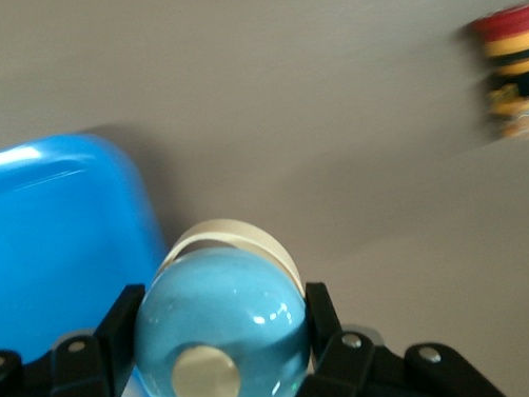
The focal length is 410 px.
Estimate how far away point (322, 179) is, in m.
0.27
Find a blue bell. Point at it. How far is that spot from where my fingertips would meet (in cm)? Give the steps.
Where the fingertips would meet: pixel (224, 300), depth ≈ 16.4 cm
Blue bell: pixel (223, 320), depth ≈ 11.8 cm
Forward = object depth - fingertip depth = 11.8 - 16.4 = -4.6 cm
Right of the fingertips ≈ 0.3 cm
Down from the fingertips ≈ -1.1 cm
Distance = √(forward² + right² + down²) = √((-4.6)² + 0.3² + (-1.1)²) = 4.7 cm
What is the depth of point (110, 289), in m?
0.26
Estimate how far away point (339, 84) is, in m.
0.26
